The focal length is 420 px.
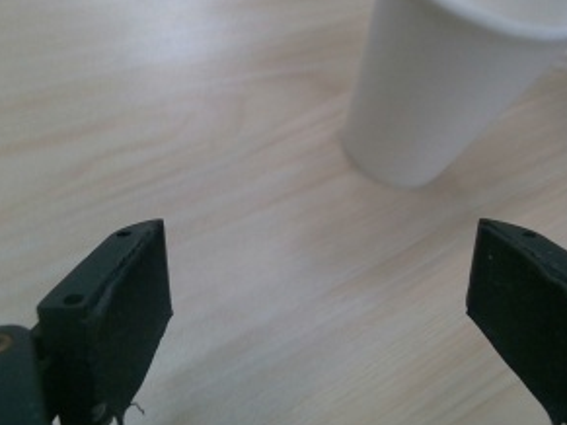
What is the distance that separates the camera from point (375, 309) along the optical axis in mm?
177

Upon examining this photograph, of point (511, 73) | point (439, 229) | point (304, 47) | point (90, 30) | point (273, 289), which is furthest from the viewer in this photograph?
point (304, 47)

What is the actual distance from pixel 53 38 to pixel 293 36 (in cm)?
13.6

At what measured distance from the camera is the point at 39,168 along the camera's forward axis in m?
0.185

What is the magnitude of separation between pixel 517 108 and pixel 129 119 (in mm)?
231

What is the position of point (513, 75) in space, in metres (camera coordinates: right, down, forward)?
(0.080, -0.048, 0.149)

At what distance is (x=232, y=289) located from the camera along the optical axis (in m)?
0.171

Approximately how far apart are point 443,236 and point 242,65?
0.143 meters

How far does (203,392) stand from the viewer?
0.147 metres

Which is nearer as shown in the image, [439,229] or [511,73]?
[511,73]

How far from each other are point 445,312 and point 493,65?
3.93 inches

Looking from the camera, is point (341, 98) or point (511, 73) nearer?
point (511, 73)

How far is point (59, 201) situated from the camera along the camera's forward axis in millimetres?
178

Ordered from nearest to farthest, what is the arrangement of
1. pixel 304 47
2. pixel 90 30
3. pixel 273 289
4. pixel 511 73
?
pixel 511 73, pixel 273 289, pixel 90 30, pixel 304 47

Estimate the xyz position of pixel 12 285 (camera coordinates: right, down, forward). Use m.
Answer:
(-0.102, 0.028, 0.157)

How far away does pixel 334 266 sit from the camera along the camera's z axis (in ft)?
0.609

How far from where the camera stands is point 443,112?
0.550ft

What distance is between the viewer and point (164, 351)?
0.153 m

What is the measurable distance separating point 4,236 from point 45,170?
35 mm

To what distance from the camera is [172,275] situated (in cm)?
17.0

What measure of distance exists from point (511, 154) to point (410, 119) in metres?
0.102

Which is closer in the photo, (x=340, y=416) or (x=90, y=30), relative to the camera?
(x=340, y=416)

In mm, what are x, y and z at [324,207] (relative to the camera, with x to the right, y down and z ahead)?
(19, -2, 202)
